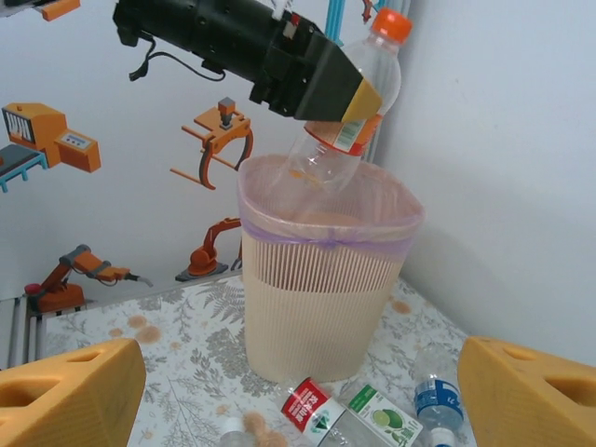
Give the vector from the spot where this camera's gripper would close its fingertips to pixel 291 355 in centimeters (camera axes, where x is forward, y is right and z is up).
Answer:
(44.1, -1.1, -15.9)

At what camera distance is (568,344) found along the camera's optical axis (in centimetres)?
61.6

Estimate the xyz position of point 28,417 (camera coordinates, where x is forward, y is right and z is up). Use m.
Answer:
(0.058, -0.043, -0.031)

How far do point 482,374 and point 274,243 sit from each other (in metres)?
0.36

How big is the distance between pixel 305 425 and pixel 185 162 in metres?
0.50

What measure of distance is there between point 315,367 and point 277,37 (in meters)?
0.46

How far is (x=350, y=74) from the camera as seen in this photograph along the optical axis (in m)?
0.27

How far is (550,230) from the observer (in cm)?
61.9

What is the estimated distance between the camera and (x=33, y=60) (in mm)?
521

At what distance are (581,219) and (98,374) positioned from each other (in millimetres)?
703

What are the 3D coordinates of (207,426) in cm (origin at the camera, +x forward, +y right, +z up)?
(50.2, -12.7, -28.1)

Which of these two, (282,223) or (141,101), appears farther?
(141,101)

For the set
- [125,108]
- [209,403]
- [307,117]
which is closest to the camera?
[307,117]

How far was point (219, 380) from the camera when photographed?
1.861 feet

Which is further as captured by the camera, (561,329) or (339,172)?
(561,329)

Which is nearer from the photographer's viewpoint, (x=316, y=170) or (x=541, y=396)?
(x=541, y=396)

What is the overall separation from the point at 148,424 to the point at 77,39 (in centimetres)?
55.9

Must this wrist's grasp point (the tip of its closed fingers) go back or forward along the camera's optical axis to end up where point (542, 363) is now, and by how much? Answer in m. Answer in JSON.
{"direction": "back", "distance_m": 0.019}

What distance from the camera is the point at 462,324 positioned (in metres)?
0.79

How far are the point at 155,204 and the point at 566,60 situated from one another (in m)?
0.75

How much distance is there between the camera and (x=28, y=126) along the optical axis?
1.812ft

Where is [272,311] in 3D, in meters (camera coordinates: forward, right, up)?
(0.500, -0.036, -0.121)

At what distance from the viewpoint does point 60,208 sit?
2.070 feet

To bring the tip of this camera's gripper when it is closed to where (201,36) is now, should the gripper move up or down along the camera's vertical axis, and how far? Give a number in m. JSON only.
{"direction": "up", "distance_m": 0.171}

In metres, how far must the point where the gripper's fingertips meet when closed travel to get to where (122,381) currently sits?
0.04

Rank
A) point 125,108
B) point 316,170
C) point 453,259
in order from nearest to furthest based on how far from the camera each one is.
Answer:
point 316,170 → point 125,108 → point 453,259

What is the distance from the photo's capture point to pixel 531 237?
648 millimetres
